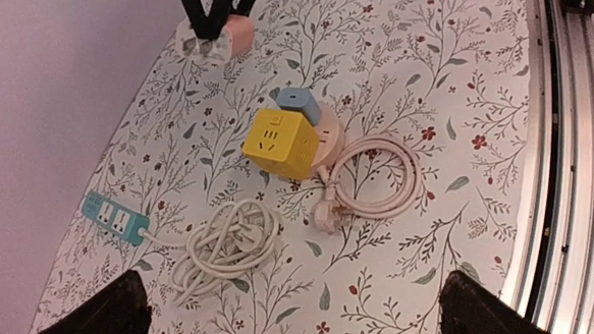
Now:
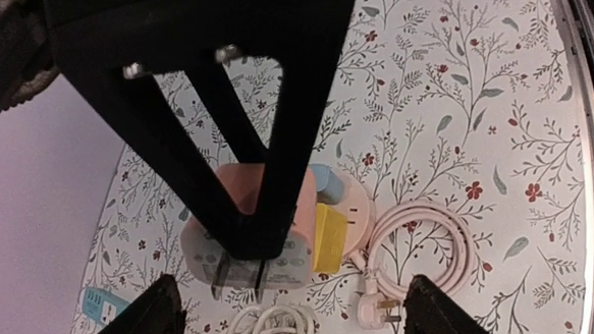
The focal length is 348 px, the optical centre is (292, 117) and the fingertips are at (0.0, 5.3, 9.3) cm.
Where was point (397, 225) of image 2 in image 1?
[361, 150]
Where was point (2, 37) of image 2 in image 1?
out of view
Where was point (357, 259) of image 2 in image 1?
[323, 172]
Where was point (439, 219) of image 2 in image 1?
[396, 151]
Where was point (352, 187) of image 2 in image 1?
[328, 115]
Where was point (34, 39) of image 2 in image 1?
out of view
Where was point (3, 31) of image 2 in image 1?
out of view
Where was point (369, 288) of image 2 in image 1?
[328, 195]
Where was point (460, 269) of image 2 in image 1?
[406, 193]
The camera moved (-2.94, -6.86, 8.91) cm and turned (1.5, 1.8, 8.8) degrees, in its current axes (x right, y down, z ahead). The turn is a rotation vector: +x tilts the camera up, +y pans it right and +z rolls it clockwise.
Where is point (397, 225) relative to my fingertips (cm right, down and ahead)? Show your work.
Match in image 1: (361, 150)
Lens distortion: too large to triangulate
Estimated depth ≈ 31.6 cm
Right of the camera ≈ 10.2 cm
Down from the camera ≈ 10.5 cm
Offset = (right, down, depth) - fingertips = (10.2, 10.5, 31.6) - (0.0, 5.3, 9.3) = (10.2, 5.2, 22.3) cm
Would closing now pinch that exact spot? no
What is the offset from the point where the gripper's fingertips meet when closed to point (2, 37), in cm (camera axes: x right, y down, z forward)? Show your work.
Match in image 1: out of view, so can't triangulate
Estimated depth ≈ 8.7 cm
Right of the camera ≈ -9.8 cm
Down from the camera ≈ -2.7 cm
Offset = (right, down, depth) - fingertips = (-9.8, -2.7, 8.7) - (0.0, 5.3, 9.3) = (-9.8, -8.0, -0.6) cm
Would closing now pinch that exact spot? no
